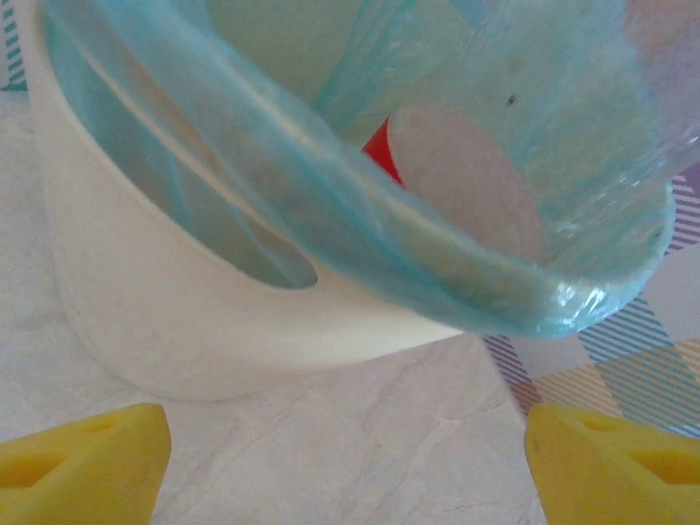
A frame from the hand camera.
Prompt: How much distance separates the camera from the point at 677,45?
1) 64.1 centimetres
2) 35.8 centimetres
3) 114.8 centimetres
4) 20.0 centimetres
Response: 4

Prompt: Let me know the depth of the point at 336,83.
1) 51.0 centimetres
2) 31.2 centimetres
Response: 2

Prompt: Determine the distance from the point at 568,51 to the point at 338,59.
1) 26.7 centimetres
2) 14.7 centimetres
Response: 2

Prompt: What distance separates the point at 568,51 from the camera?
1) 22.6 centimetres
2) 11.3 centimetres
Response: 1

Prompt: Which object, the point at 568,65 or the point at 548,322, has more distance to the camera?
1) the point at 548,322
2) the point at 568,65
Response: 2

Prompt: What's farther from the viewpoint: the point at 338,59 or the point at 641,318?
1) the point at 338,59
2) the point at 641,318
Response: 2

